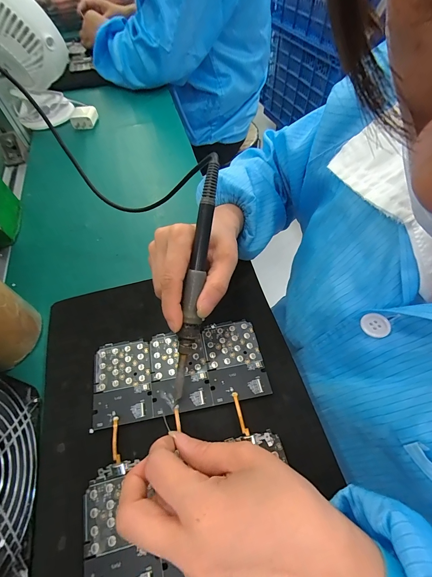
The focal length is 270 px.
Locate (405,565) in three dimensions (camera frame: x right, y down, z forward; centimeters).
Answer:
(9.0, 13.3, 13.0)

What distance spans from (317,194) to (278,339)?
0.155 metres

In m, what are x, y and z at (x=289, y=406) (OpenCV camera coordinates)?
(0.068, 0.110, 0.250)

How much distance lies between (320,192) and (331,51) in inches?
46.74

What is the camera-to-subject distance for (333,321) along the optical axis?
0.243 metres

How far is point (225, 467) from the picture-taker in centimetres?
17.0

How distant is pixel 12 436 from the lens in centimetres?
20.5

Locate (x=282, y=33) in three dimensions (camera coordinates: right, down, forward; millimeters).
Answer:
(291, -1123, 1243)

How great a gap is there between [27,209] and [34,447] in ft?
1.154

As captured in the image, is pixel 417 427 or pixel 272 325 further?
pixel 272 325

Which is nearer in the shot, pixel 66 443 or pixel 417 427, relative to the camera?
pixel 417 427

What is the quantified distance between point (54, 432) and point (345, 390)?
0.262 meters

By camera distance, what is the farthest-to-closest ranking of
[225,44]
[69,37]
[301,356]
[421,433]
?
1. [69,37]
2. [225,44]
3. [301,356]
4. [421,433]

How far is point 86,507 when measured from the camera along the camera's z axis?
204 millimetres

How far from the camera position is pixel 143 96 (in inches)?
23.78

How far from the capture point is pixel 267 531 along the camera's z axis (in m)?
0.134

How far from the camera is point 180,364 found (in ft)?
0.773

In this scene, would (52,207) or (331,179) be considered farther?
(52,207)

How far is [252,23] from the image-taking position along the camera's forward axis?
0.612m

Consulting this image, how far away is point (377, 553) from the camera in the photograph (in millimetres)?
146

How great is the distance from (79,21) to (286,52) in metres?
0.913

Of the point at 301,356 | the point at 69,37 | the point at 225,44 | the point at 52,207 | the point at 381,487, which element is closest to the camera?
the point at 381,487

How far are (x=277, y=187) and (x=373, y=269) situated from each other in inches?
7.57
